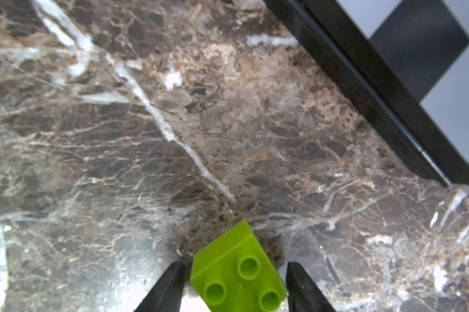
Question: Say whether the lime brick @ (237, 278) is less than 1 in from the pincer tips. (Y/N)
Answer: Y

